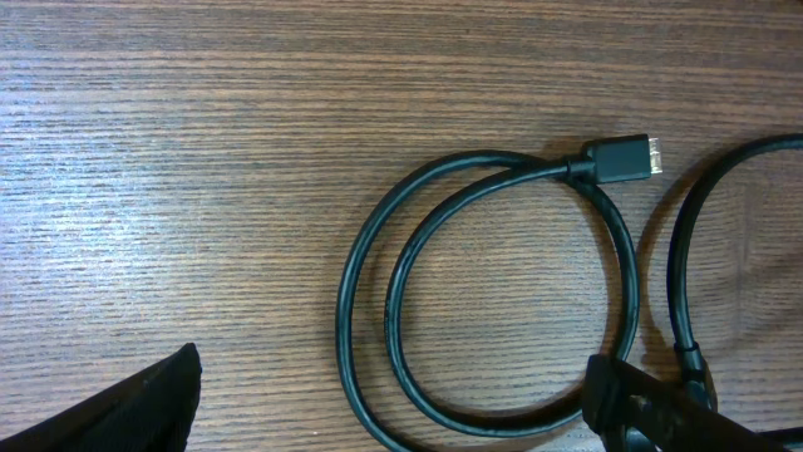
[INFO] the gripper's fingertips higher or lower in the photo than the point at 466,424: higher
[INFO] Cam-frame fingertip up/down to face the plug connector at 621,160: up
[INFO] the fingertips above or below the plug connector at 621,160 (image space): below
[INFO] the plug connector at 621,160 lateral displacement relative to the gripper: right 7.6 cm
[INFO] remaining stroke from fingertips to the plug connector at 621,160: 6.4 cm
